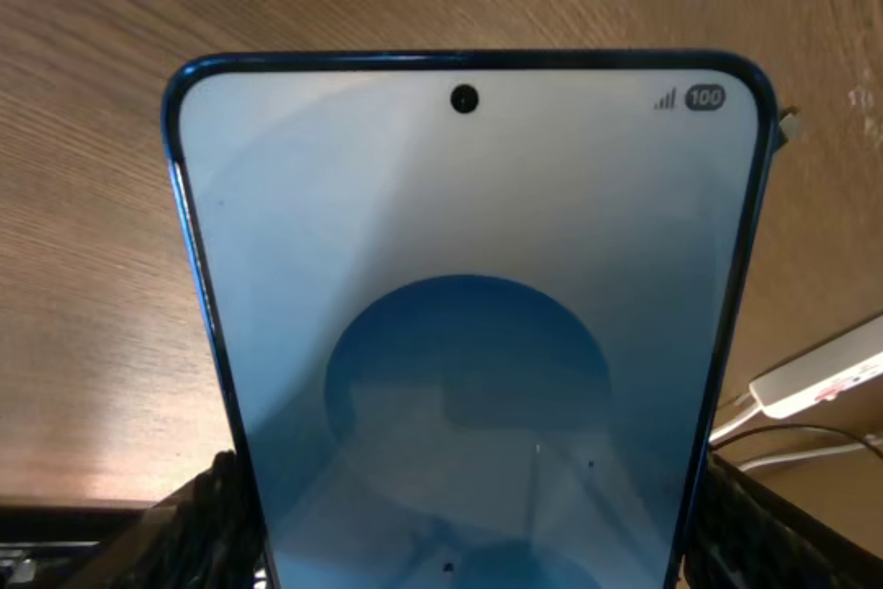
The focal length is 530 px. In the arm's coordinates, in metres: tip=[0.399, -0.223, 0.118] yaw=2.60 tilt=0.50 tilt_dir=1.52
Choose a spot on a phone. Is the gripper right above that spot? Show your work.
Phone: pixel (468, 215)
Where the gripper would land: (470, 483)
Offset right in the picture ~ 0.004 m
Offset up in the picture ~ 0.048 m
Picture right, in the arm's axes = (cos(yaw), sin(yaw)) = (cos(2.60), sin(2.60)) = (-0.857, 0.516)
Picture up, in the arm's axes = (-sin(yaw), cos(yaw)) = (-0.516, -0.857)
Move = offset right * picture right + offset up * picture up = 0.004 * (-0.857, 0.516) + 0.048 * (-0.516, -0.857) = (-0.028, -0.039) m
Goal = tip + move = (0.399, -0.223) + (-0.028, -0.039) = (0.371, -0.262) m
Length of the move = sqrt((-0.028)**2 + (-0.039)**2) = 0.048 m
Lined up (within 0.02 m)? 0.048 >= 0.02, so no
